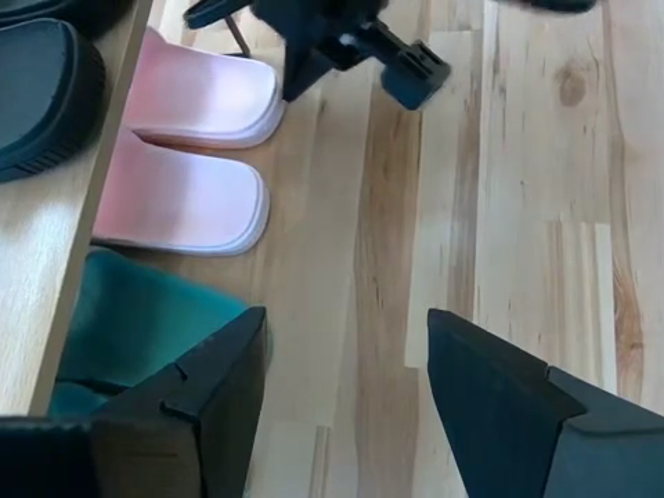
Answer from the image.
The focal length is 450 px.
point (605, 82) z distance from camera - 359 millimeters
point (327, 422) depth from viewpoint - 323 millimeters
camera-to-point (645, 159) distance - 337 millimeters
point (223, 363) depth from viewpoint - 73 millimeters
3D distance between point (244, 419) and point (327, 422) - 260 millimeters
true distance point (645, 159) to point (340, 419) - 293 millimeters
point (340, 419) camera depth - 321 millimeters
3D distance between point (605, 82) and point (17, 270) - 426 millimeters
